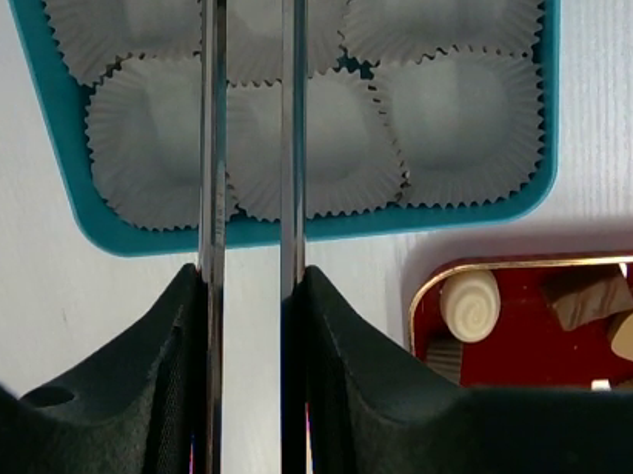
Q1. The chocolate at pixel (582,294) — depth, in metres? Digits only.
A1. 0.265

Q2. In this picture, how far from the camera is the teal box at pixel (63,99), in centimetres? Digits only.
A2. 24.2

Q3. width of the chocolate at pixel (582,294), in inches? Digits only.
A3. 1.3

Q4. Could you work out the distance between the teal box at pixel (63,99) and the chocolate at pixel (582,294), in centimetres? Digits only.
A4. 23.7

